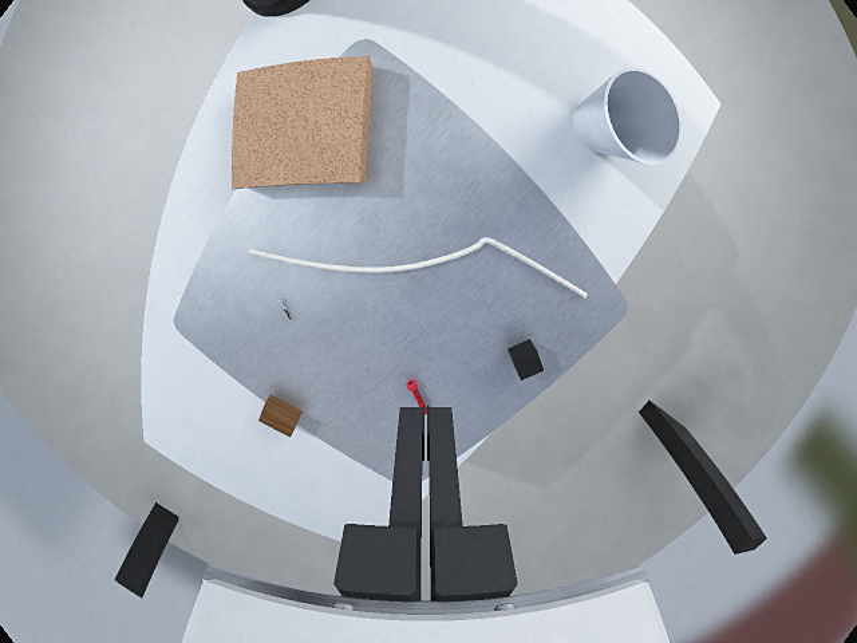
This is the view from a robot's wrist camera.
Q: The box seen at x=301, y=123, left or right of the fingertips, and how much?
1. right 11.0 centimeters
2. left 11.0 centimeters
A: 2
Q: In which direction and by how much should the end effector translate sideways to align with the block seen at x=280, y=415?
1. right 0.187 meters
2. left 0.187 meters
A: 2
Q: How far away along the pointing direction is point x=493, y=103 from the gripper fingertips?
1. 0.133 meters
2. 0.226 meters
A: 2
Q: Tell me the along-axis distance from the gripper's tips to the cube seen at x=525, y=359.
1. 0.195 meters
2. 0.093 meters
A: 1
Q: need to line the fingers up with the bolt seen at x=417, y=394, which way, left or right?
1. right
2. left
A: 2
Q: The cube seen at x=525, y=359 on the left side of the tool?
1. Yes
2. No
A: 2
